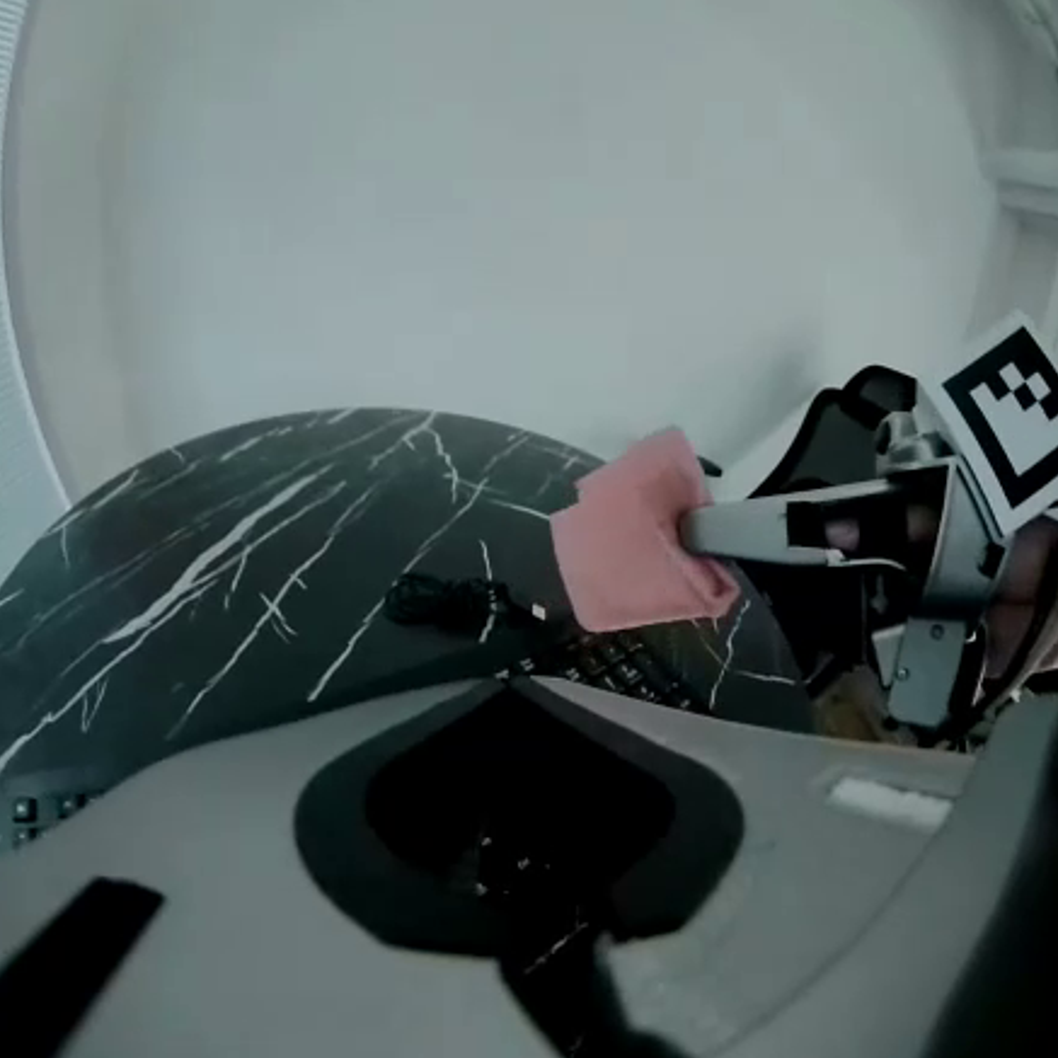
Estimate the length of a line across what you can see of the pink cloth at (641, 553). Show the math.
True size ~ 9.8 cm
Endpoints: (613, 461), (662, 621)
Apparent size = sqrt((662 - 613)**2 + (621 - 461)**2) = 167 px
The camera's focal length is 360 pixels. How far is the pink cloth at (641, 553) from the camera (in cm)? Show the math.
Distance from the camera = focal length * true size / apparent size = 360 * 9.8 / 167 = 21.1 cm
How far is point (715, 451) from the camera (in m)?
1.011
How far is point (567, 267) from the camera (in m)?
0.736
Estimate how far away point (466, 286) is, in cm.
74.7
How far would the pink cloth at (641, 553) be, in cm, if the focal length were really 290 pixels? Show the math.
Distance from the camera = focal length * true size / apparent size = 290 * 9.8 / 167 = 17.0 cm
